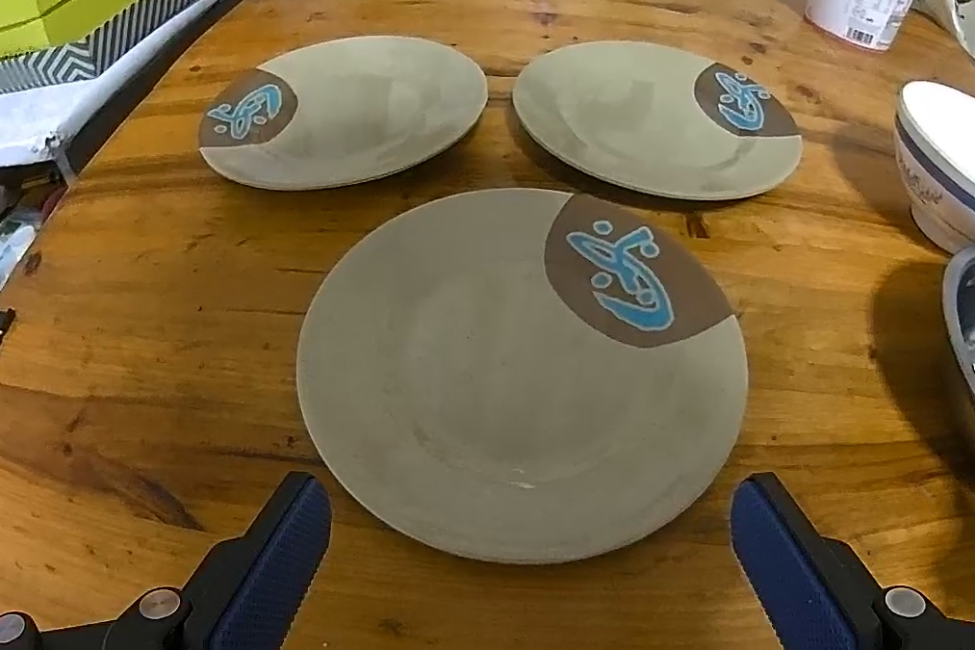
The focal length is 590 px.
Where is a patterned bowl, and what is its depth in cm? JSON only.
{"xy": [964, 204], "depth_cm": 21.0}
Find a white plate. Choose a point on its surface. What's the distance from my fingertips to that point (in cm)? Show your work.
Where the fingertips would meet: at (523, 475), depth ≈ 13.1 cm
White plate: at (521, 374), depth ≈ 19.9 cm
Ahead = object depth - fingertip depth = 19.9 - 13.1 = 6.8 cm
Right of the fingertips ≈ -0.1 cm
Down from the fingertips ≈ -1.7 cm
Distance = sqrt(ahead^2 + right^2 + down^2) = sqrt(6.8^2 + (-0.1)^2 + (-1.7)^2) = 7.0 cm
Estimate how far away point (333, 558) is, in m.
0.16
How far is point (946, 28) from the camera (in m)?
0.54
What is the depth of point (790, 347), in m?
0.21
